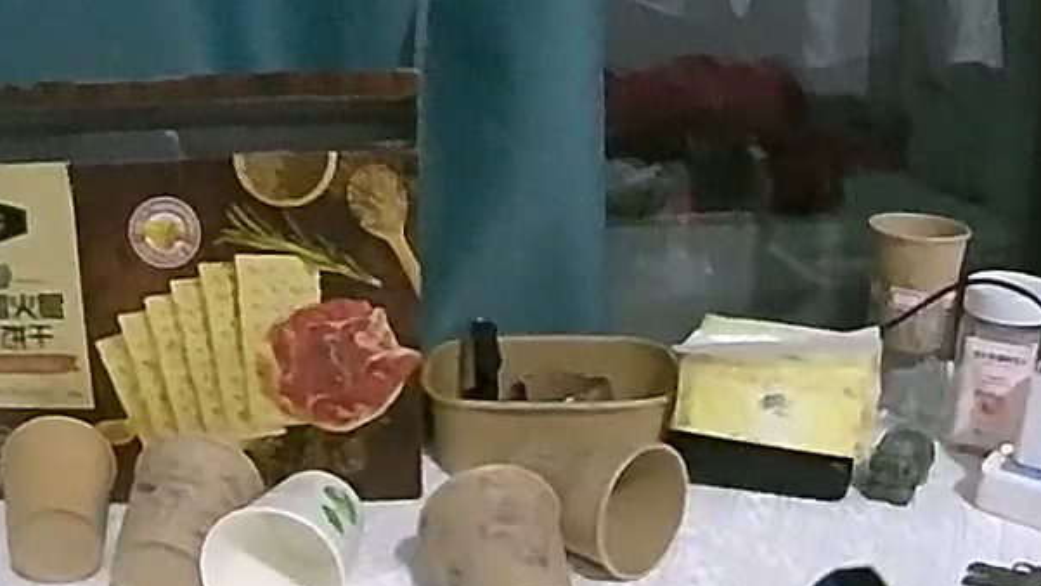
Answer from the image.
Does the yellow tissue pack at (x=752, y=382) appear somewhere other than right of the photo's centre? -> no
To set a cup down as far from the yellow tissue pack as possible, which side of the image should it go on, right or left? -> left
